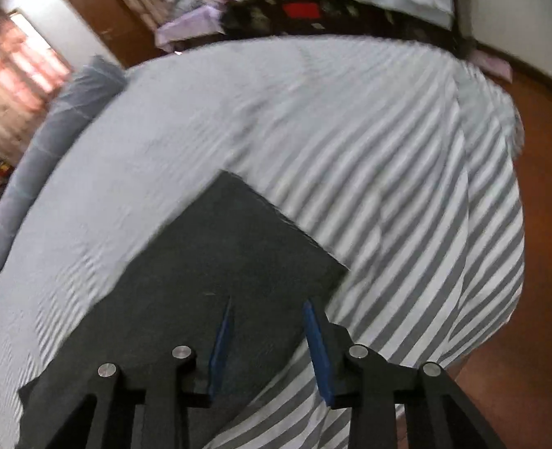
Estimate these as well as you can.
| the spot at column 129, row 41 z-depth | 2256 millimetres |
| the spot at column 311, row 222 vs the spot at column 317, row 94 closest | The spot at column 311, row 222 |
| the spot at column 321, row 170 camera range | 186 millimetres |
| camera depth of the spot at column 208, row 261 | 180 millimetres |
